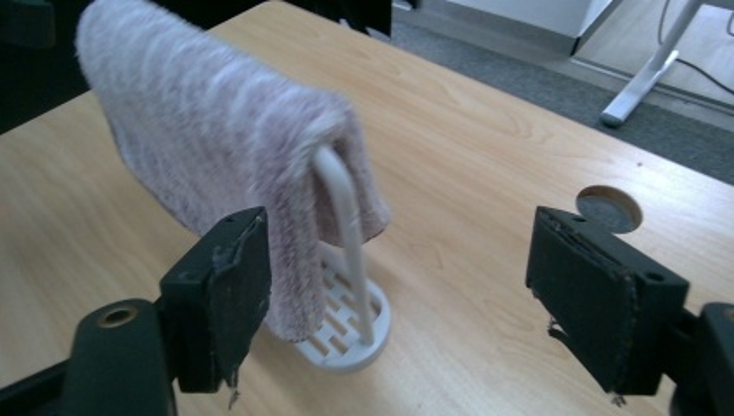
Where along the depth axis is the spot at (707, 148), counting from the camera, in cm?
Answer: about 114.0 centimeters
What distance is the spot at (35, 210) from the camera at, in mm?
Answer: about 355 millimeters
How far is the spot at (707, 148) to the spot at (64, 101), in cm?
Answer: about 167.0 centimeters
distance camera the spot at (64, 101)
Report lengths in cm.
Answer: about 70.3 centimeters
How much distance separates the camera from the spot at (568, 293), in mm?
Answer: about 81 millimeters
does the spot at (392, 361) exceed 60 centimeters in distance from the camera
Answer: nope
